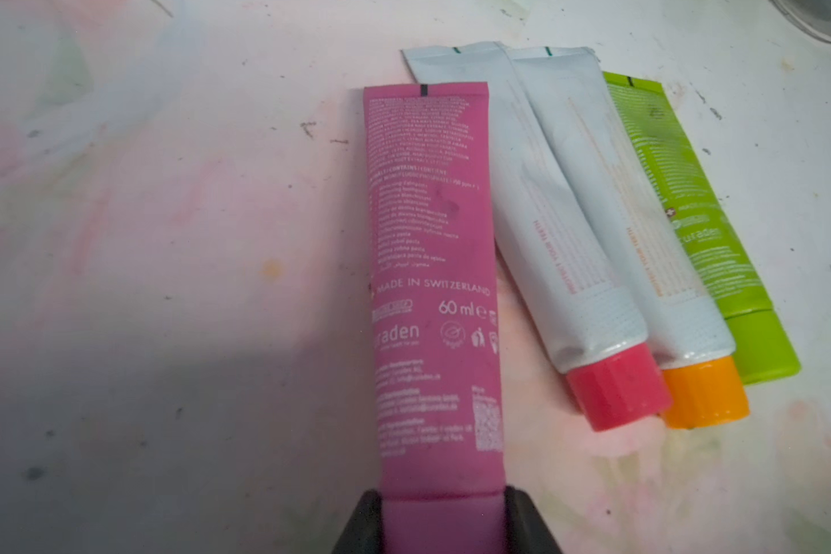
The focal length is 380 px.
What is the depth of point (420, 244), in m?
0.099
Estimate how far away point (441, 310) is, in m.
0.089
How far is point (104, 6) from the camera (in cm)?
13.6
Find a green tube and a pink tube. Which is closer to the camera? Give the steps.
Green tube: pixel (766, 358), depth ~ 13.7 cm
Pink tube: pixel (434, 289), depth ~ 9.2 cm
Depths: 9.2 < 13.7
Closer: pink tube
